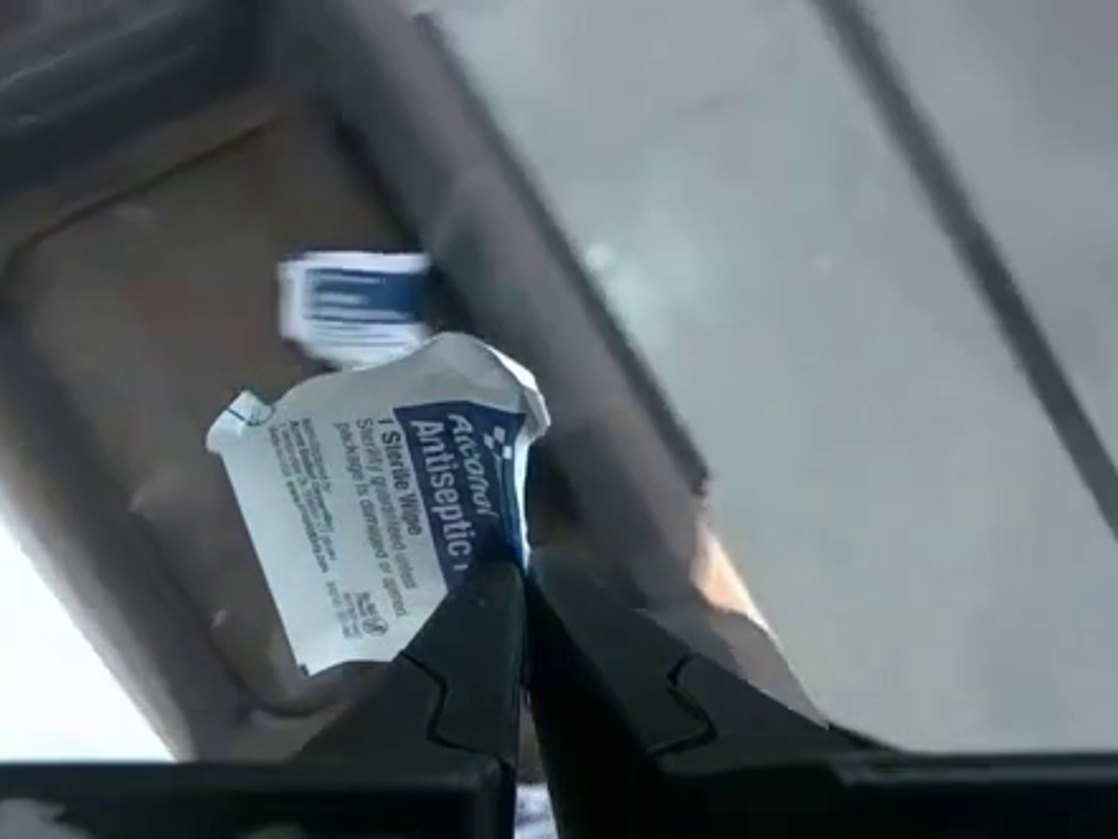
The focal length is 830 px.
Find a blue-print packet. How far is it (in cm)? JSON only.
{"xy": [351, 290], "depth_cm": 27.1}
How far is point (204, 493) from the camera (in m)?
0.261
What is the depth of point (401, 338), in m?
0.275
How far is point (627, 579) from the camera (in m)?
0.282
